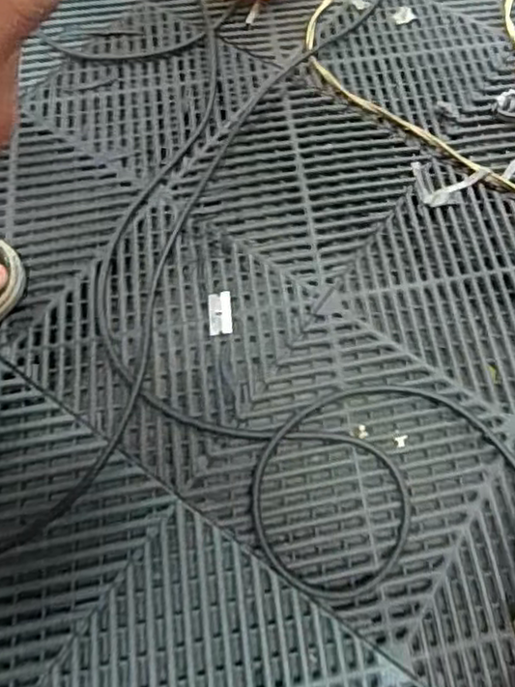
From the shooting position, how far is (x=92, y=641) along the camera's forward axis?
1.762 ft

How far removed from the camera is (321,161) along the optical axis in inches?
25.44

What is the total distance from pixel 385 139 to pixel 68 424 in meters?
0.39

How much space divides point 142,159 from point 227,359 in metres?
0.23

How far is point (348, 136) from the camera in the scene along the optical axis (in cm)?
64.9

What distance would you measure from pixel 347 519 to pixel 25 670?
23.8 centimetres

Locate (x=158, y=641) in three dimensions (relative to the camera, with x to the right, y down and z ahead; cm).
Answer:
(-6.1, 19.8, 53.3)

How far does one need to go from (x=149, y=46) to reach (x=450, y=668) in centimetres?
64.4

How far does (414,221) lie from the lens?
616 mm

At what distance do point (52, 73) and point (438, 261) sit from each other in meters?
0.45

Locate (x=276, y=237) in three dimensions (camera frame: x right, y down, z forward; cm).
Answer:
(2.1, -10.6, 62.5)

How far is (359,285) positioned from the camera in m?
0.60

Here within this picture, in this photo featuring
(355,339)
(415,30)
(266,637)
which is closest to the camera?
(266,637)

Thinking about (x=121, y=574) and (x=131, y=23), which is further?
(x=131, y=23)

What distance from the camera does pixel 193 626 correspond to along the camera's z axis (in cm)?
53.3

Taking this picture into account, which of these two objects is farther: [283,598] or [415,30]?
[415,30]

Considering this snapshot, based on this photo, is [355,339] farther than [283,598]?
Yes

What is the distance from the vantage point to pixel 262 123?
665mm

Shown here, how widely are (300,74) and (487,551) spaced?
0.49m

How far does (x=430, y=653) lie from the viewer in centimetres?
50.1

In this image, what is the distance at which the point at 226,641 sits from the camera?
52.8cm

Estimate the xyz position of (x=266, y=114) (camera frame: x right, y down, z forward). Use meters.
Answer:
(0.010, -0.245, 0.669)

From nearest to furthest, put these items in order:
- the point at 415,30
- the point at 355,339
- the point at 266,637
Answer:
1. the point at 266,637
2. the point at 355,339
3. the point at 415,30
